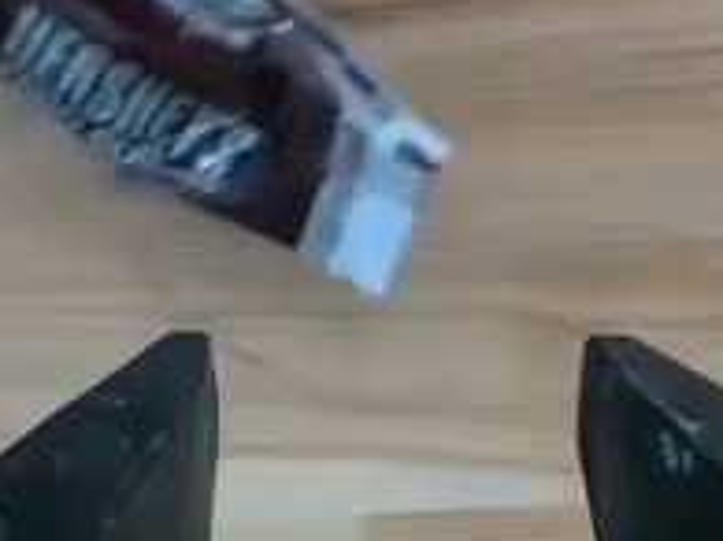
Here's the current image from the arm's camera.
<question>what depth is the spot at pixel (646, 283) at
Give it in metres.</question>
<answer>0.178 metres.</answer>
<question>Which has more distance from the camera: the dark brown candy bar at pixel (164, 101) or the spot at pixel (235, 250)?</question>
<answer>The spot at pixel (235, 250).</answer>
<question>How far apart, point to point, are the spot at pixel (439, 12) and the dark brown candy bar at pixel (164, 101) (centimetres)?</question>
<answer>3.9 centimetres.</answer>
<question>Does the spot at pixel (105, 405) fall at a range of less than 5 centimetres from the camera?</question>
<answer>No.</answer>
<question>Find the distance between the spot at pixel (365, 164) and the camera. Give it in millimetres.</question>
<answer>153 millimetres.</answer>
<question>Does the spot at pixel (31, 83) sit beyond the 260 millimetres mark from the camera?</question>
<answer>No.</answer>
